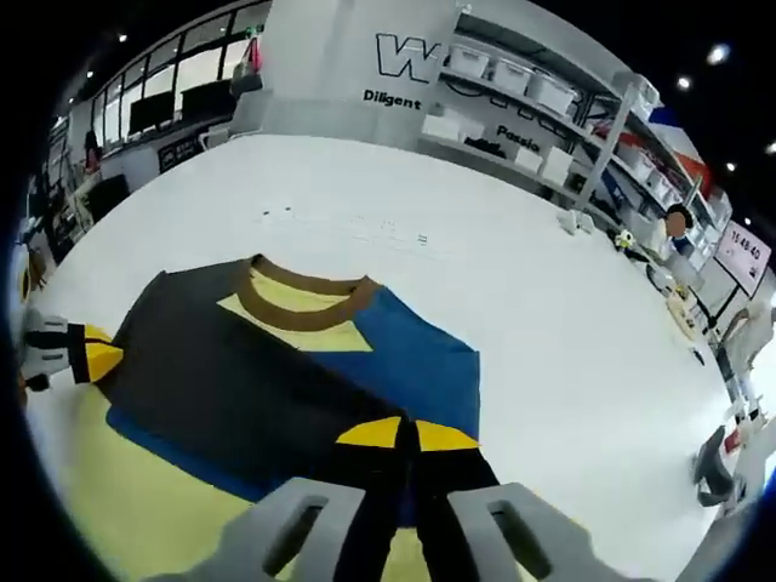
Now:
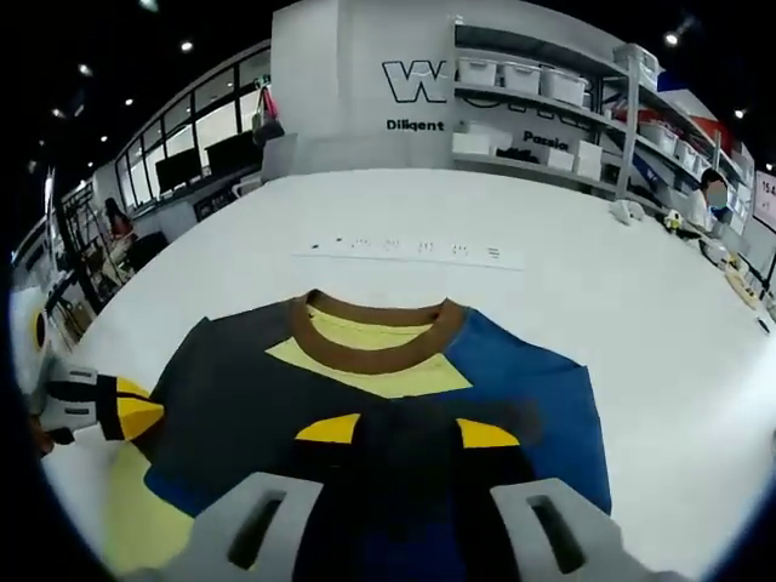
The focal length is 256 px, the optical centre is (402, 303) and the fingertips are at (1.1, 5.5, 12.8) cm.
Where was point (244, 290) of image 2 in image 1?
[198, 247]
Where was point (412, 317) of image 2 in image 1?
[334, 287]
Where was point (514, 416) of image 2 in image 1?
[404, 383]
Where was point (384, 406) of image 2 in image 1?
[298, 357]
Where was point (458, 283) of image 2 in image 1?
[382, 263]
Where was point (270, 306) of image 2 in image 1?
[221, 264]
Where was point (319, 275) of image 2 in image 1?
[265, 241]
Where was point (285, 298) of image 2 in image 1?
[234, 259]
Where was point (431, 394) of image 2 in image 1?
[337, 352]
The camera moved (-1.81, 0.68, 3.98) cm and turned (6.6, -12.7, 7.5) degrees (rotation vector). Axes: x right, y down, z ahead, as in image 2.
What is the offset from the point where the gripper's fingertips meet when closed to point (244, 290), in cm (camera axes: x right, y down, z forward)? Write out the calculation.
In image 1: (198, 247)
Lens distortion: too large to triangulate
Depth by eye ≈ 25.2 cm
Right of the camera ≈ -18.0 cm
Down from the camera ≈ -1.5 cm
From the fingertips = (right, down, depth) - fingertips = (-18.0, -1.5, 25.2) - (1.1, 5.5, 12.8) = (-19.1, -7.0, 12.4) cm
Between the fingers? no
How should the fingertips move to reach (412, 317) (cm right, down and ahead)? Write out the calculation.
In image 1: (334, 287)
Lens distortion: too large to triangulate
Depth by eye ≈ 20.4 cm
Right of the camera = (x - centre x) * depth / focal length = (412 - 402) * 20.4 / 256 = 0.8 cm
Down from the camera = (y - centre y) * depth / focal length = (317 - 303) * 20.4 / 256 = 1.1 cm
From the fingertips = (right, down, depth) - fingertips = (0.8, 1.1, 20.4) - (1.1, 5.5, 12.8) = (-0.3, -4.4, 7.6) cm
Between the fingers? no
